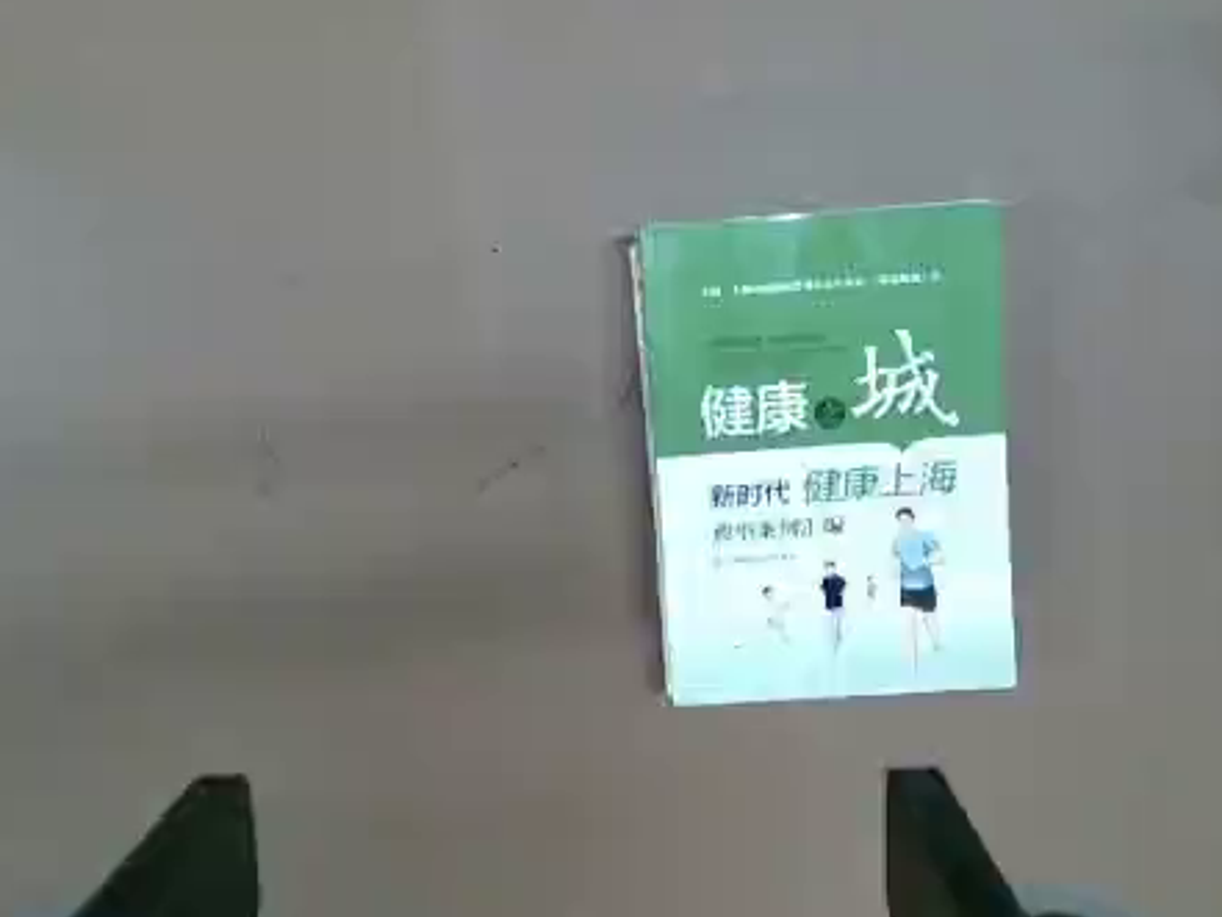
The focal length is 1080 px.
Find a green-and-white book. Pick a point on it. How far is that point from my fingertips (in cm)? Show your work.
Where the fingertips would meet: at (579, 776), depth ≈ 15.6 cm
Green-and-white book: at (827, 455), depth ≈ 52.4 cm
Ahead = object depth − fingertip depth = 52.4 − 15.6 = 36.8 cm
Right of the fingertips ≈ 10.1 cm
Down from the fingertips ≈ -2.8 cm
Total distance = √(ahead² + right² + down²) = √(36.8² + 10.1² + (-2.8)²) = 38.3 cm
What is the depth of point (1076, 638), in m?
0.576
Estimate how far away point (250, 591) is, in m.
0.572
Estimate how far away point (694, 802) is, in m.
0.584
